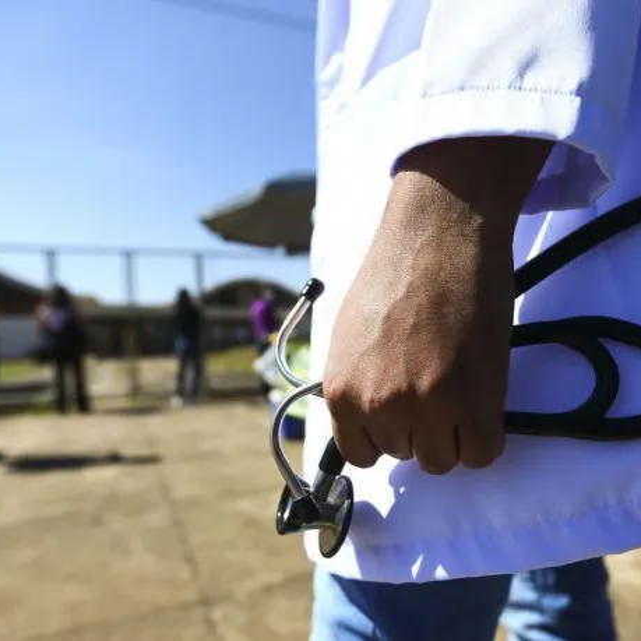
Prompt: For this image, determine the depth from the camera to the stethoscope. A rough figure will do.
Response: 40 centimeters

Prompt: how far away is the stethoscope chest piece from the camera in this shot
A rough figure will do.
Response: 42 centimeters

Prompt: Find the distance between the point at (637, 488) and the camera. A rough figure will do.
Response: 39 centimeters

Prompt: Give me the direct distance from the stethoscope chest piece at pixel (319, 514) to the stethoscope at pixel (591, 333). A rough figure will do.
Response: 19 centimeters

